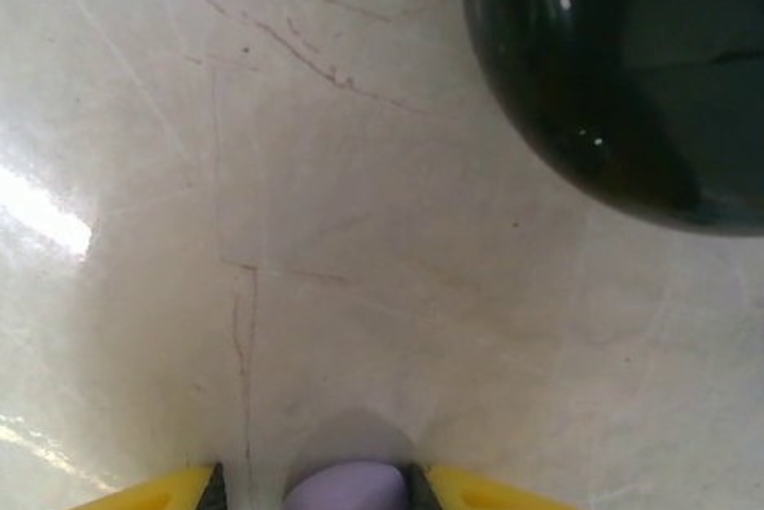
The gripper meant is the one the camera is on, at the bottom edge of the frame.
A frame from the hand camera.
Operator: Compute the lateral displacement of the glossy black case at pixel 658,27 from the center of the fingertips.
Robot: Estimate: 0.023 m to the right.
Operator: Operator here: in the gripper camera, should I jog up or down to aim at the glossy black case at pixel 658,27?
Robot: Looks like up.
